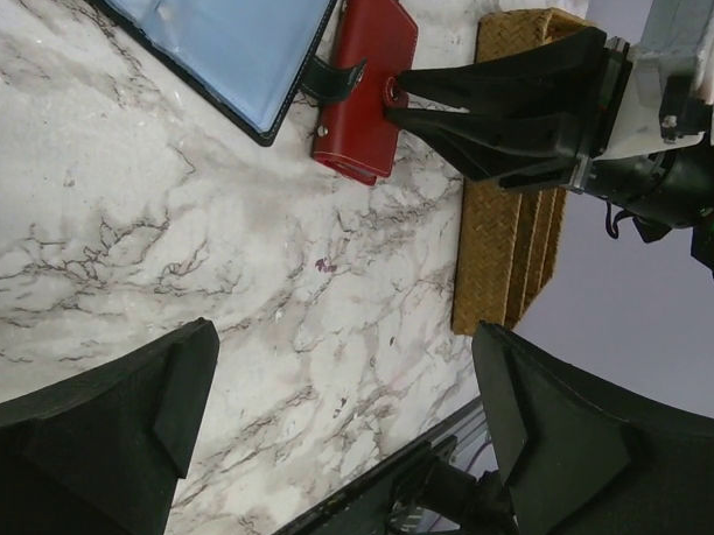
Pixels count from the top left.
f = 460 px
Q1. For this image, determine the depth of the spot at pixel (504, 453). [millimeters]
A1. It's about 118 millimeters away.

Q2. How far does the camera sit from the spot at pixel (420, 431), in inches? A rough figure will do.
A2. It's about 22 inches away.

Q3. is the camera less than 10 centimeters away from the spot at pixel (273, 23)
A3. no

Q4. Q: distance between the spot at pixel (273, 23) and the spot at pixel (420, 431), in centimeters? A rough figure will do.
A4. Roughly 49 centimeters.

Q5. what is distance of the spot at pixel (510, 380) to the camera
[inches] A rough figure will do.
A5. 4 inches from the camera.

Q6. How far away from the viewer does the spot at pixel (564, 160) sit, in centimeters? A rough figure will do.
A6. That's 23 centimeters.

